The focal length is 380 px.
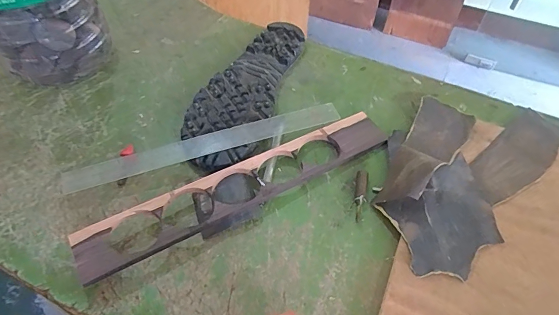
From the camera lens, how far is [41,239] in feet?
1.213

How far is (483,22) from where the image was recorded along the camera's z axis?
215.2 centimetres

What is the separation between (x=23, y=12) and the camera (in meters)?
0.407

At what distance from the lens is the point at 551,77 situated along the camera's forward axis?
2157 mm

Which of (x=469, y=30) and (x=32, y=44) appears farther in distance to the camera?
(x=469, y=30)

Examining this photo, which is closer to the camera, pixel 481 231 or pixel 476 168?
pixel 481 231

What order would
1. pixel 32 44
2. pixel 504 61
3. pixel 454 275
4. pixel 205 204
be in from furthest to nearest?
pixel 504 61
pixel 32 44
pixel 205 204
pixel 454 275

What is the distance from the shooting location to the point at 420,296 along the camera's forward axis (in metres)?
0.329

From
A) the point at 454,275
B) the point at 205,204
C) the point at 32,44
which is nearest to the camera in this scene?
the point at 454,275

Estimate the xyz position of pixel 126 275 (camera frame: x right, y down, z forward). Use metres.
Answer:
(-0.140, 0.108, 0.352)

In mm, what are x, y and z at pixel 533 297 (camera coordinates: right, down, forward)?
(223, 122, 330)

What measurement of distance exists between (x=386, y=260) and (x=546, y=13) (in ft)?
7.786

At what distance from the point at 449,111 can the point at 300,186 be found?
0.217 metres

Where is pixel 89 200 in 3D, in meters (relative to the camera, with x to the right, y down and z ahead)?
(-0.196, 0.045, 0.396)

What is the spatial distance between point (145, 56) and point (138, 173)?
219 millimetres

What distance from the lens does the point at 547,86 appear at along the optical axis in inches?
84.54

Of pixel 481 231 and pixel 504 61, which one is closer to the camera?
pixel 481 231

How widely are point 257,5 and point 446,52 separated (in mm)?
1460

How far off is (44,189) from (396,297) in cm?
37.0

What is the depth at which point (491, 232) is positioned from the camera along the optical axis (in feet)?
1.198

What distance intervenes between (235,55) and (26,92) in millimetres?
275

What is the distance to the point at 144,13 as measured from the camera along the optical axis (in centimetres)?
61.9

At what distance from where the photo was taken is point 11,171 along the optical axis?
0.418 meters
